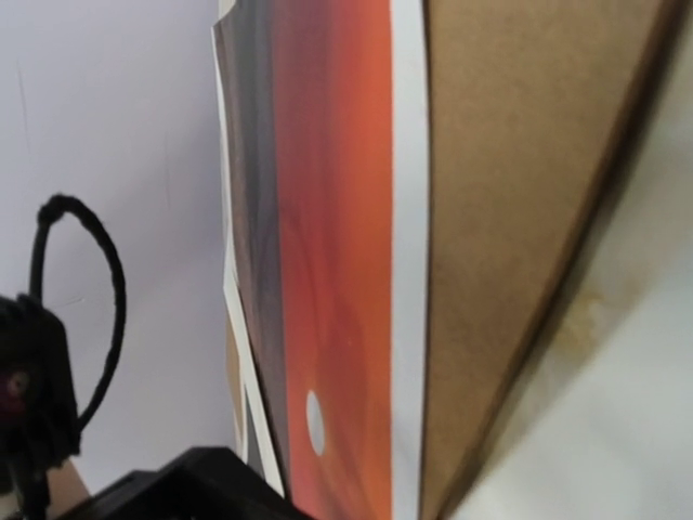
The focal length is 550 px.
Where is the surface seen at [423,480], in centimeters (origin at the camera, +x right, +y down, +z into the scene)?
(2.0, 5.4, 13.0)

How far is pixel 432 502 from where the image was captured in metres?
0.128

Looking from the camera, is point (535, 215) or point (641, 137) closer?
point (641, 137)

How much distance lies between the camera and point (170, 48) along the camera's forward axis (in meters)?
0.472

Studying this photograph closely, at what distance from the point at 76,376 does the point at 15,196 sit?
0.187 metres

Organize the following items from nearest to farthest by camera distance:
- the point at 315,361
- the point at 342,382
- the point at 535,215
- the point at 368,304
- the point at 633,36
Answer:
1. the point at 633,36
2. the point at 535,215
3. the point at 368,304
4. the point at 342,382
5. the point at 315,361

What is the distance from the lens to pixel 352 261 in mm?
167

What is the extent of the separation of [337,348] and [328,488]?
6.9 cm

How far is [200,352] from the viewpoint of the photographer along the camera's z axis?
551mm

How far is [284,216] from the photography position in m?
0.252

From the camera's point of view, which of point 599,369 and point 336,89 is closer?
point 599,369

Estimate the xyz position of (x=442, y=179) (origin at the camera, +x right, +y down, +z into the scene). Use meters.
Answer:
(0.021, -0.017, 0.111)

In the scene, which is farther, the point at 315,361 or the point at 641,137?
the point at 315,361

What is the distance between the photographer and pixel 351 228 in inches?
6.55

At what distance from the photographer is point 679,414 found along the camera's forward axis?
0.063 metres

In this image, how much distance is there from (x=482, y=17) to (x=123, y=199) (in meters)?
0.459

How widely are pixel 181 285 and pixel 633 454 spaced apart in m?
0.498

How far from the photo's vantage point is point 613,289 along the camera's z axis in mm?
73

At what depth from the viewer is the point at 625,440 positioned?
7.2 centimetres

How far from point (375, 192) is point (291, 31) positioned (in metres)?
0.106

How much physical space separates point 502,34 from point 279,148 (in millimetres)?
174

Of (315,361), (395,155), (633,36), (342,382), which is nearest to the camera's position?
(633,36)

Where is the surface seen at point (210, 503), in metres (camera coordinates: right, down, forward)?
(-0.045, 0.083, 0.178)
